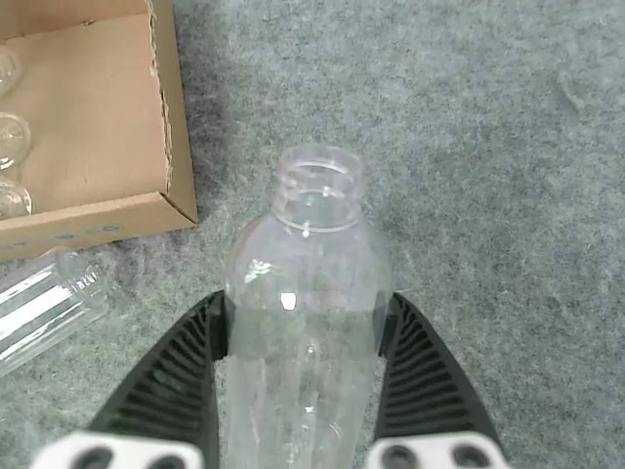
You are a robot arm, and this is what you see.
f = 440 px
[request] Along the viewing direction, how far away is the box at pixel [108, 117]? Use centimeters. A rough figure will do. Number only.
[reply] 26
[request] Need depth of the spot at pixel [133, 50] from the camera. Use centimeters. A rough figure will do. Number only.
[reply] 27
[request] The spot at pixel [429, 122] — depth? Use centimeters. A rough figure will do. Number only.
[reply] 25
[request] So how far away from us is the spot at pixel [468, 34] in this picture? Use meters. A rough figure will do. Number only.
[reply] 0.25
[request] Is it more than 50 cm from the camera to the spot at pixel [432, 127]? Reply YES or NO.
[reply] NO
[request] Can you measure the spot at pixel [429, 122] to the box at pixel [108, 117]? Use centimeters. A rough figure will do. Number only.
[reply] 19
